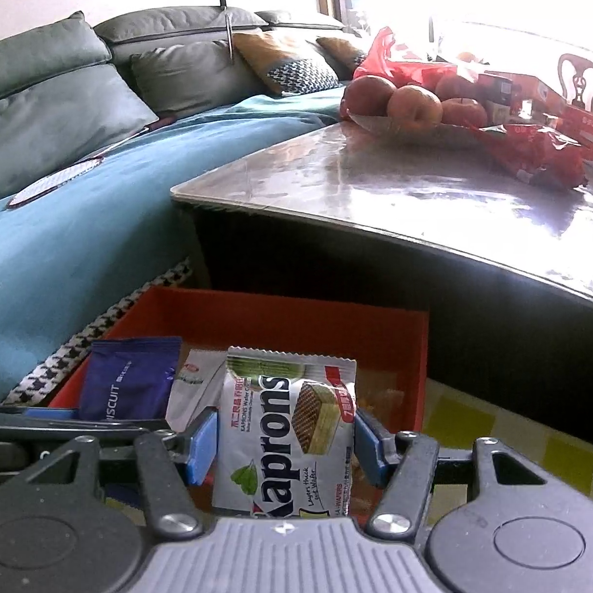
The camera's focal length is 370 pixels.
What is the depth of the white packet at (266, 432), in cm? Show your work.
True size ≈ 4.7 cm
Edges: (218, 429), (352, 439)
Size in the image = √((352 − 218)² + (439 − 429)²) = 134 px
Depth = focal length × true size ÷ size in the image = 370 × 4.7 ÷ 134 = 13.0 cm
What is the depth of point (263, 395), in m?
0.128
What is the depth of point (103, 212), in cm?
33.5
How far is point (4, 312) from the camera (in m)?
0.252
